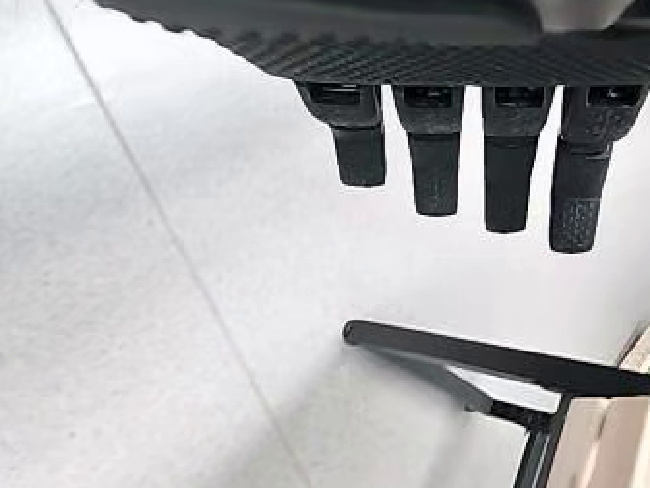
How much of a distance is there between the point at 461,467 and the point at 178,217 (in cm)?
55.3

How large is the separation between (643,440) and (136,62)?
513mm

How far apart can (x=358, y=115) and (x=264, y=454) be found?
0.576 m

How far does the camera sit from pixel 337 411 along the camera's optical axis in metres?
0.702

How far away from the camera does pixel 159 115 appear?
1.902ft

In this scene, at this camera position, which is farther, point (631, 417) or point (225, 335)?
point (225, 335)

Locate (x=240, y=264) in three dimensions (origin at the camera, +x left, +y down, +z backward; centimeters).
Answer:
(8.0, 2.1, -62.8)

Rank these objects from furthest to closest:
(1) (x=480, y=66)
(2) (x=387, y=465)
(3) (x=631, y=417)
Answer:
(2) (x=387, y=465)
(3) (x=631, y=417)
(1) (x=480, y=66)

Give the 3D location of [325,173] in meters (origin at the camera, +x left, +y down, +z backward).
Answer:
(-0.004, -0.080, -0.685)

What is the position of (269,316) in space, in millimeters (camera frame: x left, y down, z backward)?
(54, 77, -647)

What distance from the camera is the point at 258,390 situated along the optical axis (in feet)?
2.103

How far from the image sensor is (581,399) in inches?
17.17

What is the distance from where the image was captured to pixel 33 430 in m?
0.532

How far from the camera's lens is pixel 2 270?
0.521 metres

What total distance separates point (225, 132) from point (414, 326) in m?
0.346

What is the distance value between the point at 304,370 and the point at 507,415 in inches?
12.94

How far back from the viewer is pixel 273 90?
2.113 ft

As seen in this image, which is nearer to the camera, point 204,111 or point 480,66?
point 480,66

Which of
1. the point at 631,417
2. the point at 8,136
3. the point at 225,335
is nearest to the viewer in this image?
the point at 631,417

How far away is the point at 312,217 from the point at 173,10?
0.609 metres

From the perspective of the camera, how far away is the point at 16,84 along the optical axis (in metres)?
0.522

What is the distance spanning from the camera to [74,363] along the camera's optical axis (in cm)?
54.7

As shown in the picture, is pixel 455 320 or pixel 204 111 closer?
pixel 204 111
